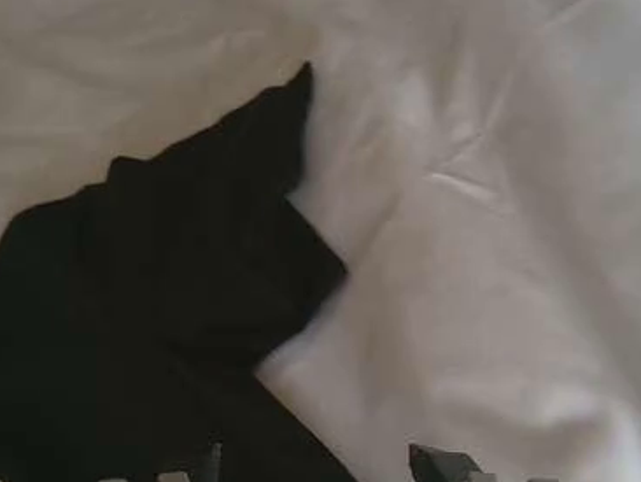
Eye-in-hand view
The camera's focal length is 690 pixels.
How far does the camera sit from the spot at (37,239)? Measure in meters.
0.480
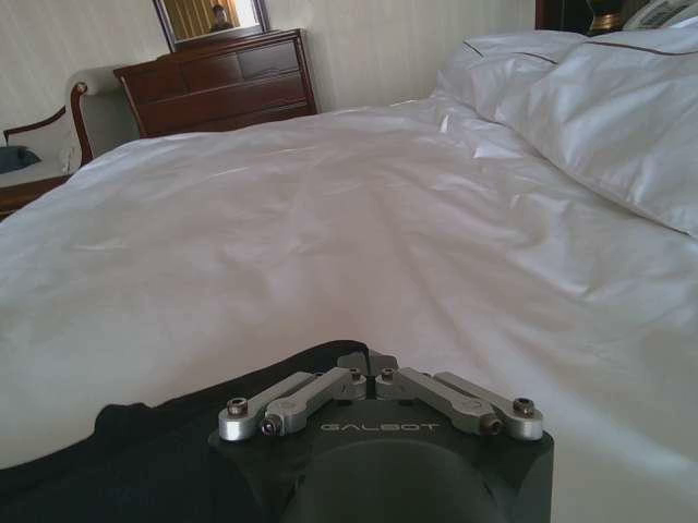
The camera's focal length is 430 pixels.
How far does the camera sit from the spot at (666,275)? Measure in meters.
0.323
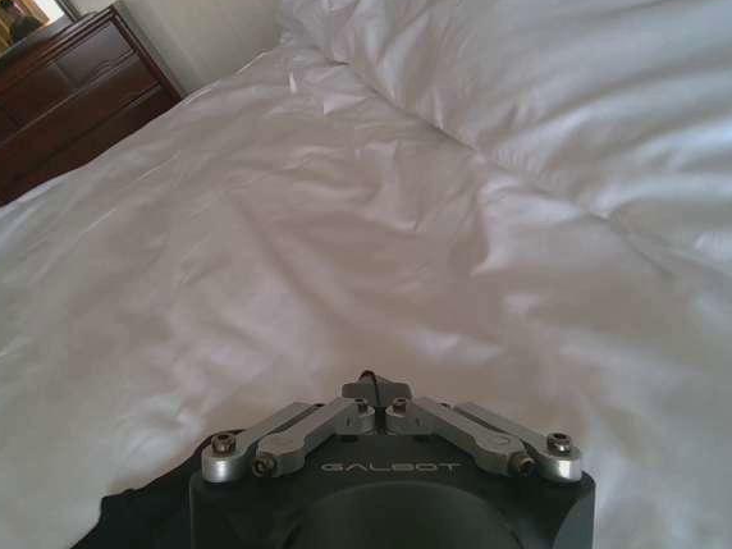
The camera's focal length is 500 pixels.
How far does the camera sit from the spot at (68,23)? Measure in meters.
2.558
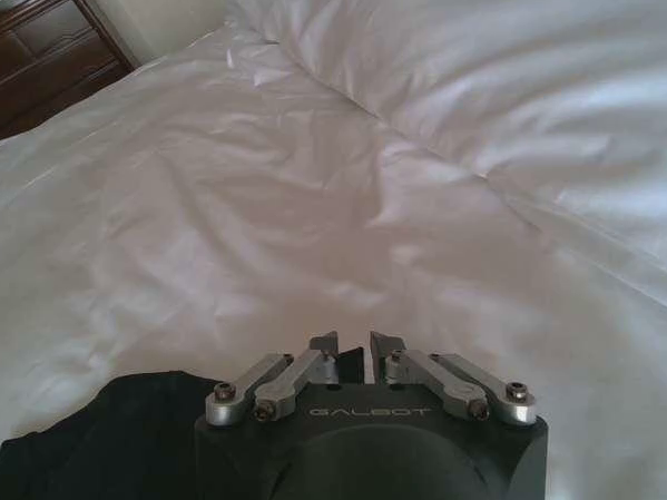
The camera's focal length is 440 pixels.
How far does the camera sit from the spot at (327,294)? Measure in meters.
0.339
